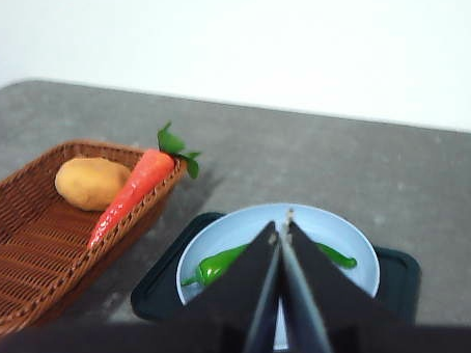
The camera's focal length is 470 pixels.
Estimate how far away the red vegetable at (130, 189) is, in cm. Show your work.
Actual size ≈ 11.0 cm
Endpoints: (96, 224), (166, 154)
Size in the image = √((166 - 96)² + (224 - 154)²) = 99 px
Distance from the camera = focal length × actual size / size in the image = 470 × 11.0 / 99 = 52.2 cm
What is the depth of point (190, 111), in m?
0.869
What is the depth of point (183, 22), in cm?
84.7
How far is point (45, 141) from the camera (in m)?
0.773
